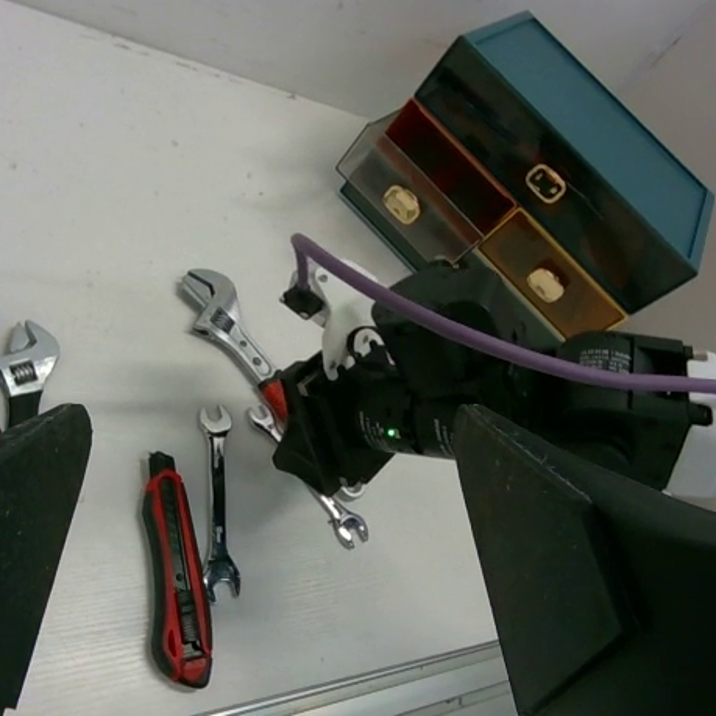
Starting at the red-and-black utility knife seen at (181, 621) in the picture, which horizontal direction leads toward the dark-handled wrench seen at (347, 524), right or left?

right

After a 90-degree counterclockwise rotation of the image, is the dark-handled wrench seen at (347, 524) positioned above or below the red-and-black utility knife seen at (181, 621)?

above

